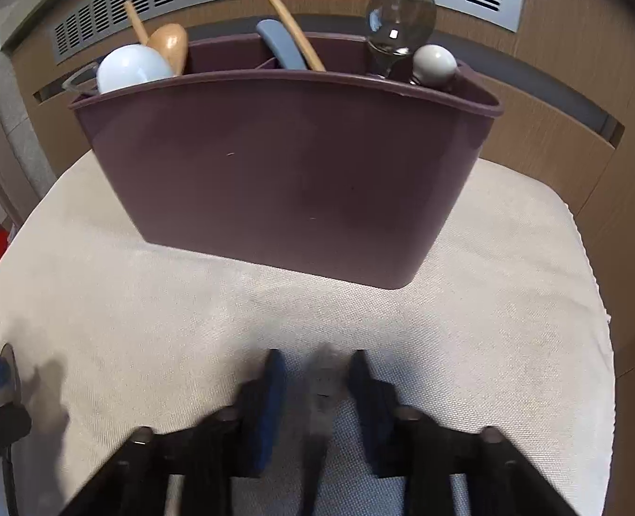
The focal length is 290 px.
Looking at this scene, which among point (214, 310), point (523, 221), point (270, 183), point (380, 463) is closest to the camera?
point (380, 463)

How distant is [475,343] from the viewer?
128 millimetres

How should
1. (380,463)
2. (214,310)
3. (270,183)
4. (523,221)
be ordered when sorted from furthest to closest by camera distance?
(523,221)
(214,310)
(270,183)
(380,463)

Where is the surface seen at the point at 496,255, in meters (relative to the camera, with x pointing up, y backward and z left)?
(0.004, -0.163, -0.116)

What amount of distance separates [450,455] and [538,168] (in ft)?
0.972

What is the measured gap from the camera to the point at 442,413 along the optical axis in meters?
0.107

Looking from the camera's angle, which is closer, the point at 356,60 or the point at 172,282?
the point at 356,60

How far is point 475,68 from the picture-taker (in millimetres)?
190

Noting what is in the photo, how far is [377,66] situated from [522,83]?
177mm

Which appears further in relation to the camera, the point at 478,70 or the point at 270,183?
the point at 478,70

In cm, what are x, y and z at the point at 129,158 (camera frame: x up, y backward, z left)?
(4.9, -11.1, 8.8)

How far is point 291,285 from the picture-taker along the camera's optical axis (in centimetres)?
15.1

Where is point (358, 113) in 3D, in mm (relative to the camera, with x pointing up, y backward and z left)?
(43, -79, -12)

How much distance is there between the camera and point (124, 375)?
114 mm

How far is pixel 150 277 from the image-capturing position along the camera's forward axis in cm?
15.2

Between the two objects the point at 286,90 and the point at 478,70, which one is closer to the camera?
the point at 286,90

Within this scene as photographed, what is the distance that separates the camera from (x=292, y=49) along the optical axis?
0.118 meters

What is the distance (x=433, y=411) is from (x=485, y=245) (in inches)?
4.51

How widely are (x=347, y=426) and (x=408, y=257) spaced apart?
3.14 inches

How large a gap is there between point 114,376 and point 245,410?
88 mm

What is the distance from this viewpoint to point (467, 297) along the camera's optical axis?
0.146 meters

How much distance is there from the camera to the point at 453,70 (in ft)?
0.330

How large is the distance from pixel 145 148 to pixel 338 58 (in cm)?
10.4
